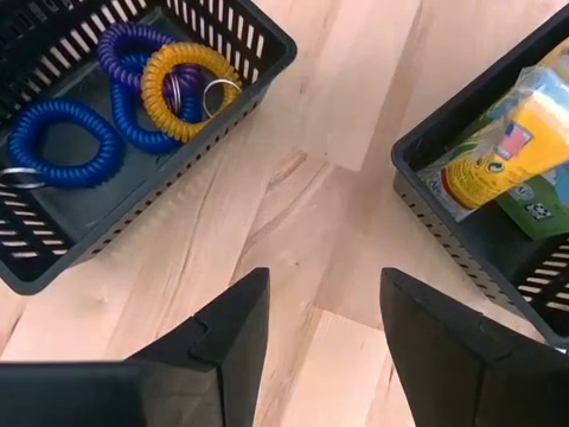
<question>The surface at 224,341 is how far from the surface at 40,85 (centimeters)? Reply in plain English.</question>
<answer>Somewhere around 21.1 centimeters.</answer>
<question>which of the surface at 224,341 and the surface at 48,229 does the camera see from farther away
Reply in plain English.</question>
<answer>My answer is the surface at 48,229.</answer>
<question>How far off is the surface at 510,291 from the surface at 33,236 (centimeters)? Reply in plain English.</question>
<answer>I get 21.5 centimeters.</answer>
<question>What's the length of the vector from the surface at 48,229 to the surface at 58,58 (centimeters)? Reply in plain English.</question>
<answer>About 9.2 centimeters apart.</answer>
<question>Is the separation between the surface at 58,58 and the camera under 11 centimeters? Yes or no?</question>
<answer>No</answer>
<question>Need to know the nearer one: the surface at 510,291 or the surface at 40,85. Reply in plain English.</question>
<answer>It looks like the surface at 510,291 is nearer.</answer>
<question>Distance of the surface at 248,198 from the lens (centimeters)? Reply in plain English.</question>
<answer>It's roughly 21.5 centimeters from the lens.</answer>
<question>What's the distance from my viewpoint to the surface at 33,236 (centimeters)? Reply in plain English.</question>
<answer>The camera is 18.1 centimeters from the surface at 33,236.</answer>
